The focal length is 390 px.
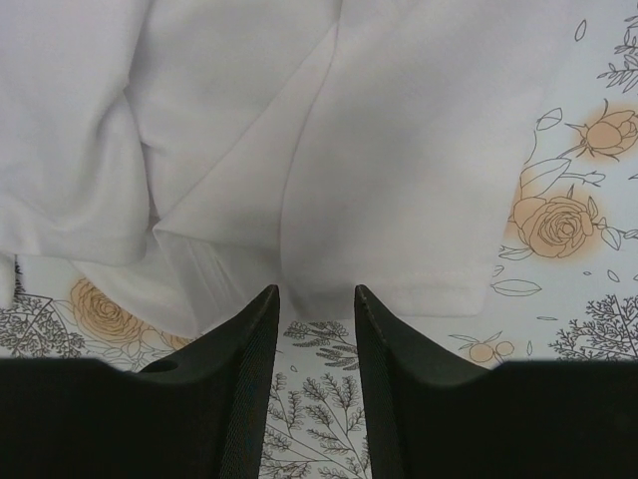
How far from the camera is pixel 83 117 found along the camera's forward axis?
0.121 meters

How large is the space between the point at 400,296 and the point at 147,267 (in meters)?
0.113

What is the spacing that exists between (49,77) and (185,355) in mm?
98

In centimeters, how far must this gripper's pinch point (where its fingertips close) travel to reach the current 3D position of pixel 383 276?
3.6

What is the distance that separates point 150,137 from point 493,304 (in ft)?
0.522

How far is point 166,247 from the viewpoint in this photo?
0.162m

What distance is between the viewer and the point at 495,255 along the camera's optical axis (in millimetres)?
165

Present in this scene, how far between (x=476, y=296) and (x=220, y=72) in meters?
0.140

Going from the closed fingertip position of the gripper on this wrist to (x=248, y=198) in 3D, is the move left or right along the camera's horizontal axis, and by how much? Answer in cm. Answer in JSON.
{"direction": "left", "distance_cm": 2.7}

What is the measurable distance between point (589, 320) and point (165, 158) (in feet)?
0.639

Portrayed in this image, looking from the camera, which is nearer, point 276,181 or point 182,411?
point 182,411

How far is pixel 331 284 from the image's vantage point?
0.565 feet

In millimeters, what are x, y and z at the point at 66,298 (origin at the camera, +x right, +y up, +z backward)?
(-123, -27, -188)

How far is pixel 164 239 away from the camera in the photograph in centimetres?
16.1

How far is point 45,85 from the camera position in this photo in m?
0.119

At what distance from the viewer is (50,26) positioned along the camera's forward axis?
0.114 metres

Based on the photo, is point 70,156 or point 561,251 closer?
point 70,156

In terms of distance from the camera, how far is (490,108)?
0.145 metres

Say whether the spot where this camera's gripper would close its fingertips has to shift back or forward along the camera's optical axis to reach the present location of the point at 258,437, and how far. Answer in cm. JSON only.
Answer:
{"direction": "back", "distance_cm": 4.8}

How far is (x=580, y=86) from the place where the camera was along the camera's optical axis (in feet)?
0.461

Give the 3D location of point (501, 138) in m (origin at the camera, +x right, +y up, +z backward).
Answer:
(0.070, 0.040, -0.149)

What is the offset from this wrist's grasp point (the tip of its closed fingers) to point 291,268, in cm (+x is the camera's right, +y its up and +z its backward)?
(-1.1, 0.8, -2.0)

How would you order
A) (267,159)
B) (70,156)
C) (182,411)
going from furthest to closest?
(267,159)
(70,156)
(182,411)

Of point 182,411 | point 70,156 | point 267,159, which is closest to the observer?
point 182,411

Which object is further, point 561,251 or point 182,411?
point 561,251

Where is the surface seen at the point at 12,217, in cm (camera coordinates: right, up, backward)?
(-11.8, 1.0, -14.9)

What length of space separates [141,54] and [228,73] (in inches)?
1.18
